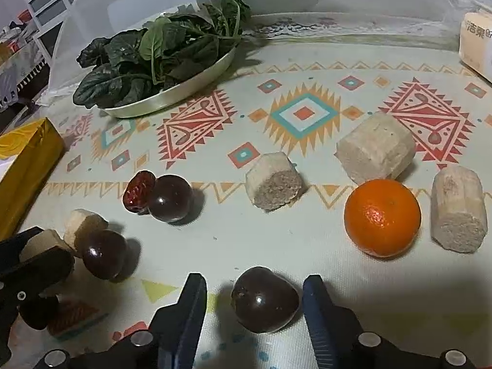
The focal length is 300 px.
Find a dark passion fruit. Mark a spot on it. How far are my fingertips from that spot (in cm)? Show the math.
Where the fingertips would meet: pixel (254, 287), depth: about 12.9 cm
Dark passion fruit: pixel (266, 299), depth: about 11.0 cm
Forward = object depth - fingertip depth = 11.0 - 12.9 = -1.9 cm
Right of the fingertips: about 0.4 cm
Down from the fingertips: about 0.0 cm
Total distance = sqrt(forward^2 + right^2 + down^2) = sqrt((-1.9)^2 + 0.4^2 + 0.0^2) = 1.9 cm
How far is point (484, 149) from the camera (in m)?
0.15
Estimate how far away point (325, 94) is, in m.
0.22
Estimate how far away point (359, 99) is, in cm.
20.7
